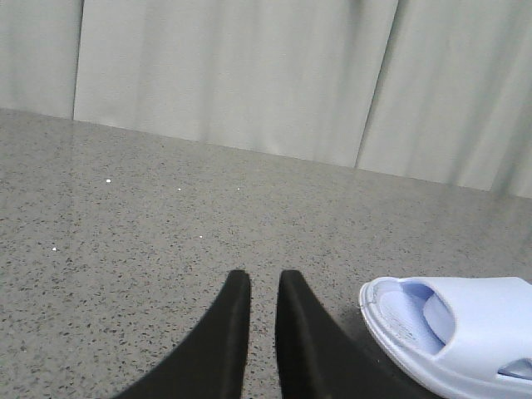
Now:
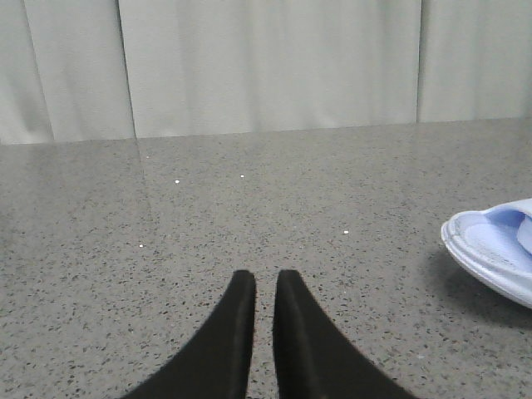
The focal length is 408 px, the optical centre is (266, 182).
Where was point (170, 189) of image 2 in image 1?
[99, 189]
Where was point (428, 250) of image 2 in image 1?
[342, 306]
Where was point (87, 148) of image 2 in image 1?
[15, 119]
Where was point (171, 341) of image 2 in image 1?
[66, 369]
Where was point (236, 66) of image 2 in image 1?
[196, 72]
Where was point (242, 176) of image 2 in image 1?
[178, 189]
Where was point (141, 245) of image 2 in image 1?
[54, 249]
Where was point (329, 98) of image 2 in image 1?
[280, 126]
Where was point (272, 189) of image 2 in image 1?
[206, 210]
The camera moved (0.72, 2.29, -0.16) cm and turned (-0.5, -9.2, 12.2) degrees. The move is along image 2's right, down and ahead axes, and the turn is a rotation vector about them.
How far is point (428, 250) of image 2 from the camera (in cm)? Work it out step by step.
In image 1: (342, 306)
Lens distortion: small
With the camera's turn undone = (342, 306) rotated by (0.5, 9.2, -12.2) degrees = (438, 281)
Shift in y = 281 - 250 = 31 px
Pixels from centre = 281 - 182 = 99 px
Depth = (focal length × move down - pixels from centre × move ahead) / shift = (408 × 2.29 - 99 × (-0.16)) / 31 = (934.32 - (-15.84)) / 31 = 950.16 / 31 = 30.7 cm
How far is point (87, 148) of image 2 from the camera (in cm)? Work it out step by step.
In image 1: (15, 119)
Lens distortion: small
With the camera's turn undone = (15, 119) rotated by (0.5, 9.2, -12.2) degrees = (90, 164)
Shift in y = 164 - 148 = 16 px
Pixels from centre = 164 - 182 = -18 px
Depth = (focal length × move down - pixels from centre × move ahead) / shift = (408 × 2.29 - (-18) × (-0.16)) / 16 = (934.32 - 2.88) / 16 = 931.44 / 16 = 58.2 cm
